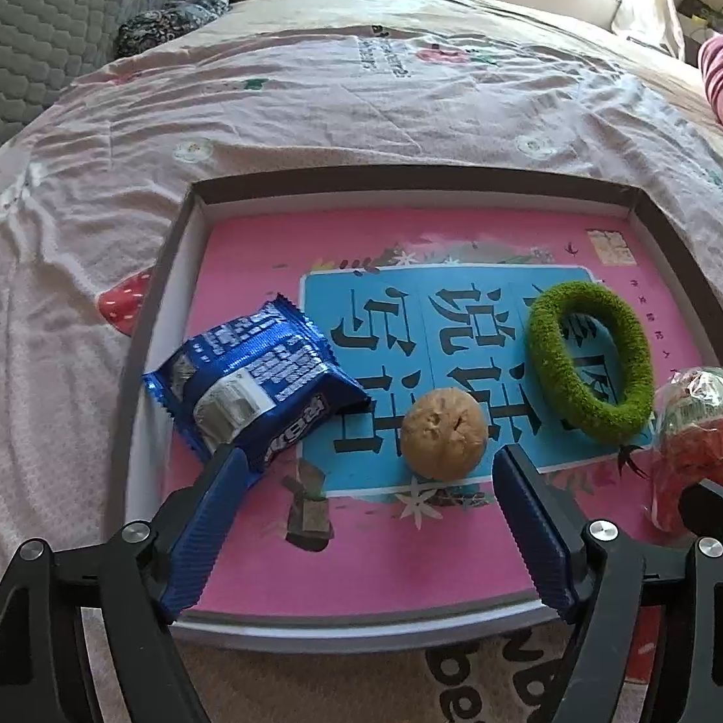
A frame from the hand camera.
Tap the walnut on its left side, camera view. Does the walnut end up farther or closer, relative to the blue snack packet at x=257, y=379?
Farther.
To push the walnut away from the blue snack packet at x=257, y=379, should I put my hand on the right or left side of the walnut, as seen from the camera?
Left.
